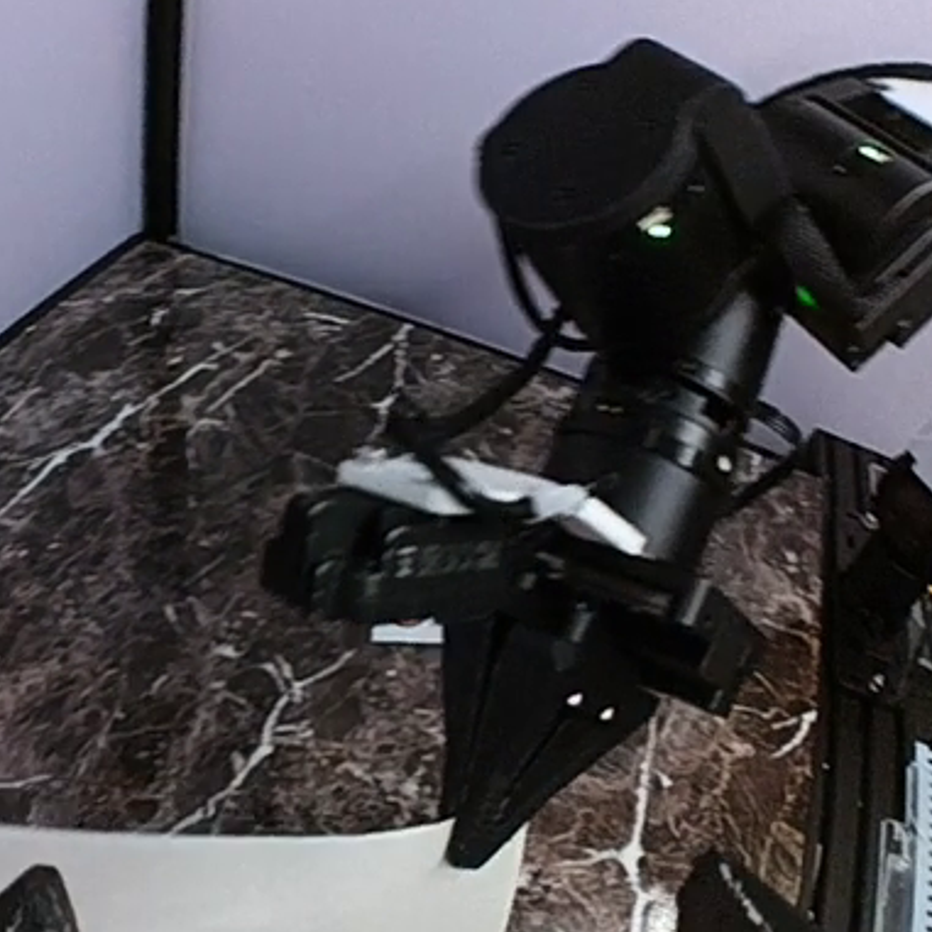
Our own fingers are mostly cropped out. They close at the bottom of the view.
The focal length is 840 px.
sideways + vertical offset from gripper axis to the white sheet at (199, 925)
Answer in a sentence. The sideways and vertical offset from the gripper's axis to the white sheet at (199, 925) is 4.8 centimeters to the left and 11.4 centimeters down.
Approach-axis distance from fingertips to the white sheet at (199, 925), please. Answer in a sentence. The forward offset of the white sheet at (199, 925) from the gripper's fingertips along the gripper's pointing direction is 7.4 centimeters.
